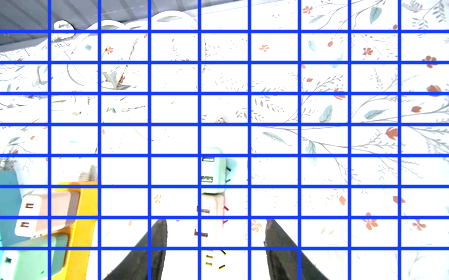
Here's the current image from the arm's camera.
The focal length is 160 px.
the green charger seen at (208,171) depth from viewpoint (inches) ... 5.8
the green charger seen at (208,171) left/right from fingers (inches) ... 0.2 left
